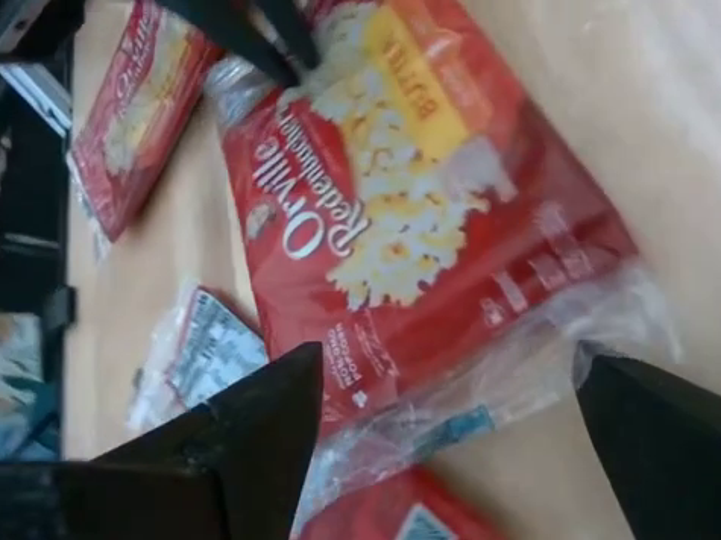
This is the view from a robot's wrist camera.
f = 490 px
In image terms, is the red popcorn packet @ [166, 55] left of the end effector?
Yes.
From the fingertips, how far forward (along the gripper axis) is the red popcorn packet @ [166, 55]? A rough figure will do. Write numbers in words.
Eighteen centimetres.
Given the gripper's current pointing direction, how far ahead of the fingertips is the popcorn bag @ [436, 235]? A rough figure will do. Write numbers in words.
Three centimetres.
